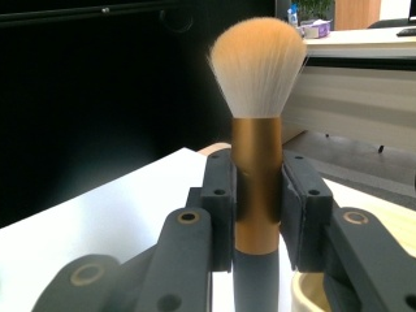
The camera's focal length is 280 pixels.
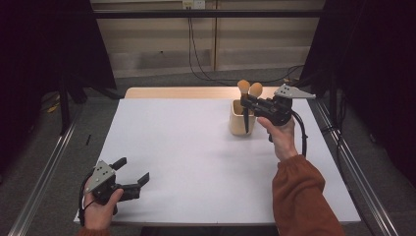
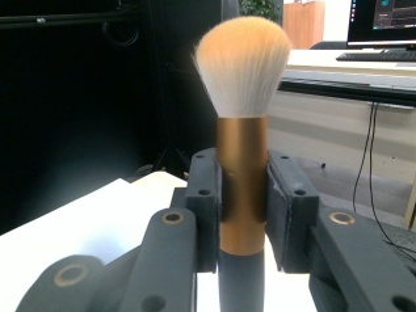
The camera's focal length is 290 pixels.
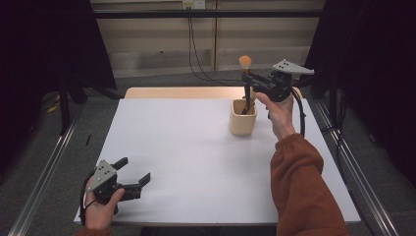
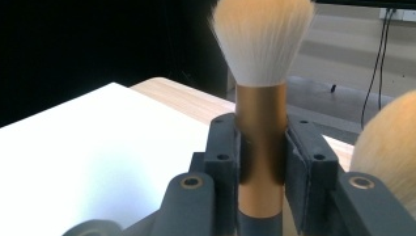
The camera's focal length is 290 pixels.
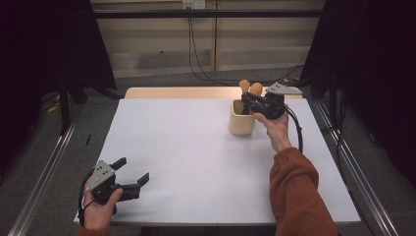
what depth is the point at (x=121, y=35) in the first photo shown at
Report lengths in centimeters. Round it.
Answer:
132cm
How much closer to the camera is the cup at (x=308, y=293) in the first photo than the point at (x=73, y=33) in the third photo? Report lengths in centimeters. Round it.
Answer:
109cm
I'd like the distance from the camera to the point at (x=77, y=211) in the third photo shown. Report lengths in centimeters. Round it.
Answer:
53cm
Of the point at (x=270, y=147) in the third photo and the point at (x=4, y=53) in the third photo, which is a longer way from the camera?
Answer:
the point at (x=270, y=147) in the third photo
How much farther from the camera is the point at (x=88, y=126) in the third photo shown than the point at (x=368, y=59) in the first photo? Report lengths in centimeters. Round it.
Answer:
49cm
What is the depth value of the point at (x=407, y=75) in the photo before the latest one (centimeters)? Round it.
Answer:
114cm
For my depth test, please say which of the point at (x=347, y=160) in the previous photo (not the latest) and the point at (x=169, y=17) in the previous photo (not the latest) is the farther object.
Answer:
the point at (x=169, y=17) in the previous photo (not the latest)
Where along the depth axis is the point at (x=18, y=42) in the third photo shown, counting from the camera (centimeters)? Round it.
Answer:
111cm
